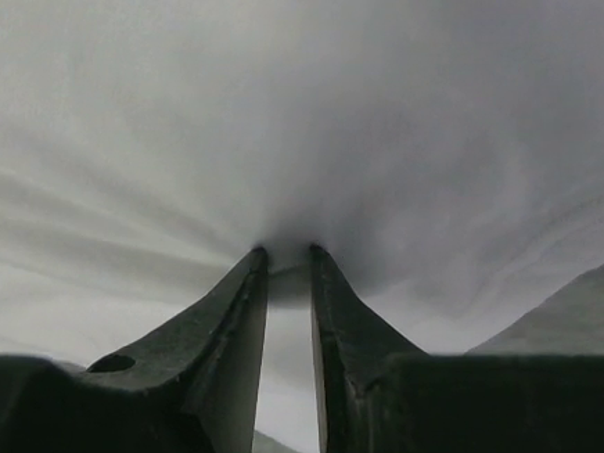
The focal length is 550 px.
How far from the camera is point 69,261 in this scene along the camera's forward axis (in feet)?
0.548

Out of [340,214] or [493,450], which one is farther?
[340,214]

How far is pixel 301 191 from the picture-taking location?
5.45 inches

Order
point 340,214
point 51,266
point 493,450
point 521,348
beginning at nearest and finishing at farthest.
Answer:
point 493,450, point 340,214, point 51,266, point 521,348

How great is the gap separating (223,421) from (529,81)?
91 millimetres

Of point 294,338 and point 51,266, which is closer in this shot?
point 51,266

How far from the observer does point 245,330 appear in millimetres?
104

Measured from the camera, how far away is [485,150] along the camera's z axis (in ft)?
0.420

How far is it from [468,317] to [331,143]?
8.9cm

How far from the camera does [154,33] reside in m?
0.112

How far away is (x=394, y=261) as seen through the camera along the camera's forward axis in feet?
0.526

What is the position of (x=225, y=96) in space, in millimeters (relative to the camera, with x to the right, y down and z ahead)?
(-17, -29, 120)

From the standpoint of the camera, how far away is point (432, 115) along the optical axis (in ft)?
0.397

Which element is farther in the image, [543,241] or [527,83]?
[543,241]

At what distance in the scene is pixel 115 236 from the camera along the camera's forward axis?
0.157 meters

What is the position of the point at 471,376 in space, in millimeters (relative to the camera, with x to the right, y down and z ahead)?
(10, 9, 34)

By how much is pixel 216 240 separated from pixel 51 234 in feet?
0.161

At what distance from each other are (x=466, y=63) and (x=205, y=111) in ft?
0.191

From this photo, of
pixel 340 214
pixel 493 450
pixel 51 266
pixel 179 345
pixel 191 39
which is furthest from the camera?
pixel 51 266

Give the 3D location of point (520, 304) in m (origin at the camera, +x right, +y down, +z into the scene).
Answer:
(0.070, 0.025, 0.174)

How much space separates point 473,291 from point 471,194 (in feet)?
0.142

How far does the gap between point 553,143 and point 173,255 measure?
10.7 centimetres

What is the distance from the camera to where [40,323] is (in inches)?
7.54
